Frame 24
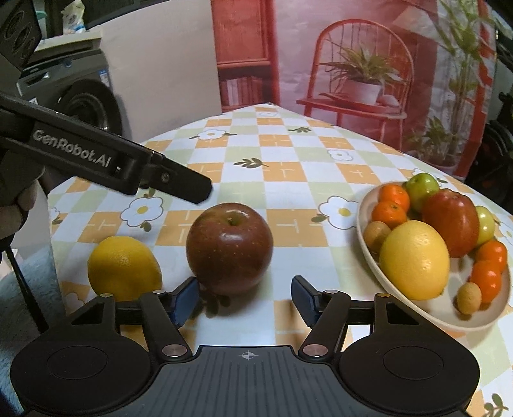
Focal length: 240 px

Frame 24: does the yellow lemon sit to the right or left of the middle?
Left

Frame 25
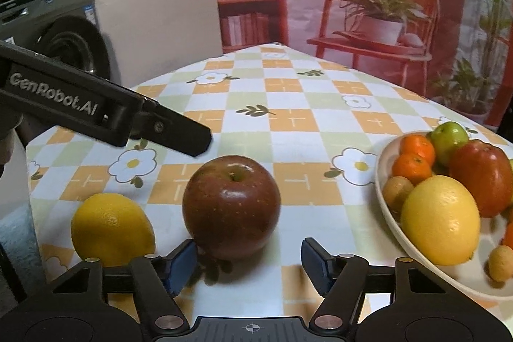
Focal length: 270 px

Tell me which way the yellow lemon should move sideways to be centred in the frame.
Right

